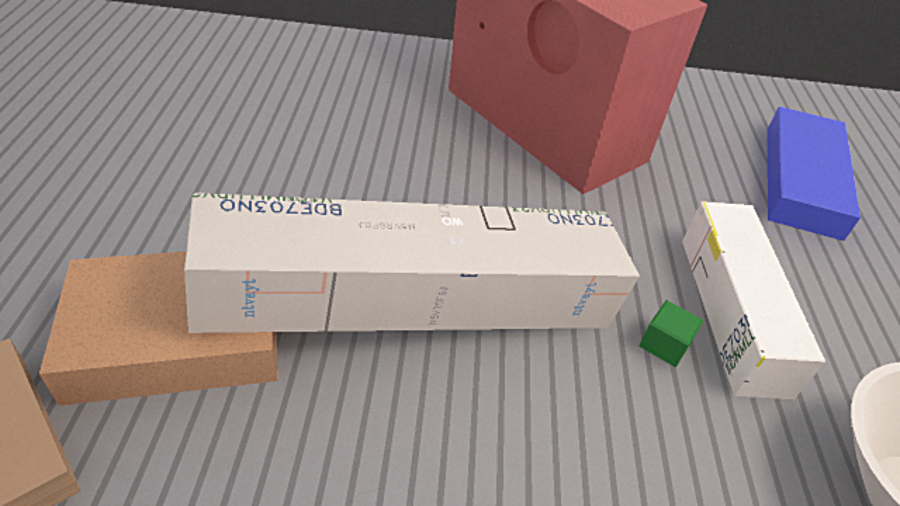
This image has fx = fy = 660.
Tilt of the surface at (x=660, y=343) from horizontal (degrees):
90
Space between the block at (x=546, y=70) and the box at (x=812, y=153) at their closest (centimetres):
9.2
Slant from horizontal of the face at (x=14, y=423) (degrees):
0
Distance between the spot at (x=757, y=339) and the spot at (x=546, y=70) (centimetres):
23.1
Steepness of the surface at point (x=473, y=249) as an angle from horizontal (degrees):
8
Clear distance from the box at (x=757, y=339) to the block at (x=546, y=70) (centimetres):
7.4
